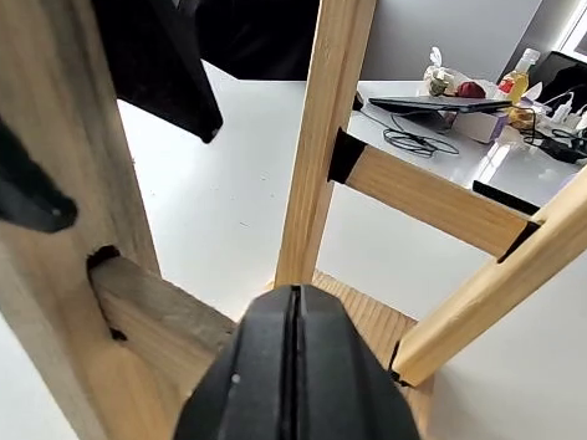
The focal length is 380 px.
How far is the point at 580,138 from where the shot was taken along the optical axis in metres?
1.123

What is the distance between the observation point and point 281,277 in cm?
26.9

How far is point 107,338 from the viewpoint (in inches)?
4.52

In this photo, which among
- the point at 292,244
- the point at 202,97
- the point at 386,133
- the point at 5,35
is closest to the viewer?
the point at 5,35

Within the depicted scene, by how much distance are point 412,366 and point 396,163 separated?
0.132 meters

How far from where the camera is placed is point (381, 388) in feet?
0.210

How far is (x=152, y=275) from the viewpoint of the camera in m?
0.108

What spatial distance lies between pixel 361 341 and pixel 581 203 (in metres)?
0.157

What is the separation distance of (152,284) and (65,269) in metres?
0.021

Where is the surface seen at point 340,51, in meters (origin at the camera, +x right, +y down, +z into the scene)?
(0.024, -0.083, 0.202)

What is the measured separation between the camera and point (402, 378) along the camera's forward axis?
9.76 inches

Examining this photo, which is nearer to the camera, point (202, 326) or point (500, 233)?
point (202, 326)

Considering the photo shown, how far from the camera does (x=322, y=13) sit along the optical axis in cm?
20.0

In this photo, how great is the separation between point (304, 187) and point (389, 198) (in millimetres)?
52

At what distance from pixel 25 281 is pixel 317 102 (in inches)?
6.47

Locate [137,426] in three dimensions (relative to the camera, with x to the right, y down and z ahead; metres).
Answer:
(-0.059, 0.078, 0.136)

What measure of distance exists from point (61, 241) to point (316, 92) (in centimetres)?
15.4

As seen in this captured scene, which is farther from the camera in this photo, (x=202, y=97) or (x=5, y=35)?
(x=202, y=97)

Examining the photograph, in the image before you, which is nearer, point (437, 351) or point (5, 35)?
point (5, 35)

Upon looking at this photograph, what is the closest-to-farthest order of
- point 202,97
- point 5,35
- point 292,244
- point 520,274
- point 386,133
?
1. point 5,35
2. point 202,97
3. point 520,274
4. point 292,244
5. point 386,133

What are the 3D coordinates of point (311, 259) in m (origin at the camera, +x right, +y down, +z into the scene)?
(0.013, 0.028, 0.270)

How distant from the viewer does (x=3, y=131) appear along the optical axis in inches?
2.93

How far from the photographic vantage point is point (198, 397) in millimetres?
64
